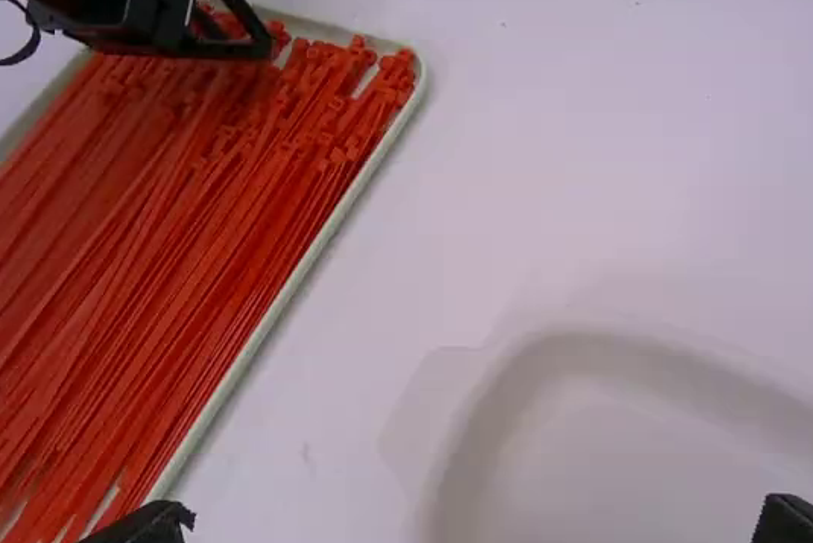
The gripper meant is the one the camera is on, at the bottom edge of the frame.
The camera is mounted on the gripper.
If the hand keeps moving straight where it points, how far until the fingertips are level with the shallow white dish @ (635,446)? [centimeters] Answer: 14.2
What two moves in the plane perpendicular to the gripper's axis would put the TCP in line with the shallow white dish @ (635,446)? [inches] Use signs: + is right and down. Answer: +2.8, +3.8
